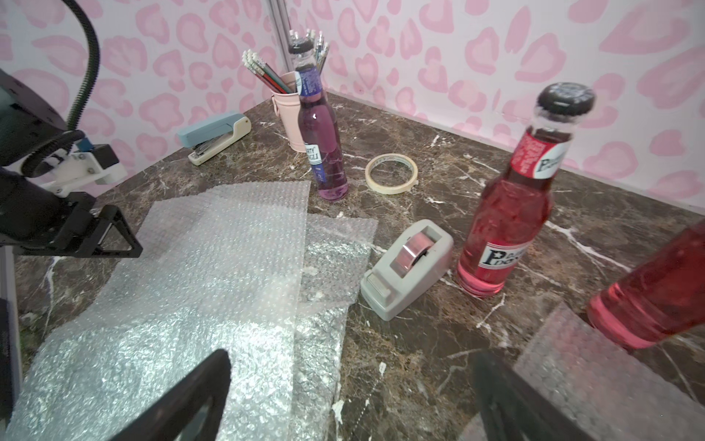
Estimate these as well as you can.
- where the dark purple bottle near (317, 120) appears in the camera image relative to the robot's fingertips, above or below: above
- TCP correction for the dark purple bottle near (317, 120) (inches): 2 to the left, 2 up
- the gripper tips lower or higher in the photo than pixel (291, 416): higher
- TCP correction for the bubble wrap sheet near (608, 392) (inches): 9 to the right, 6 down
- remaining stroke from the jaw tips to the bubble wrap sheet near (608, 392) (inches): 3
